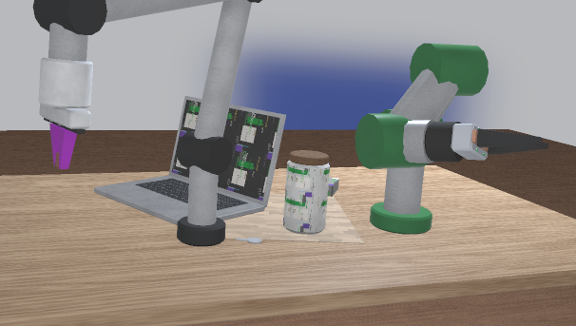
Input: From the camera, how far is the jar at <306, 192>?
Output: 1.32 m.
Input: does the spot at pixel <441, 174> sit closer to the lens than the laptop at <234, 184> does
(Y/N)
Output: N.
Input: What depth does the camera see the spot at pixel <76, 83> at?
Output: 0.92 m.
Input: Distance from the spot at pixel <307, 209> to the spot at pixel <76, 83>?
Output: 0.56 m.
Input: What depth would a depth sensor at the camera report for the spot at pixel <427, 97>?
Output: 1.22 m.
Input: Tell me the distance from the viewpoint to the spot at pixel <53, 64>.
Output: 0.90 m.
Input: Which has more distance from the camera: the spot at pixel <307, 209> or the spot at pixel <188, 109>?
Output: The spot at pixel <188, 109>.
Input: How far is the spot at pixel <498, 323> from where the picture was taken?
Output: 2.51 m.
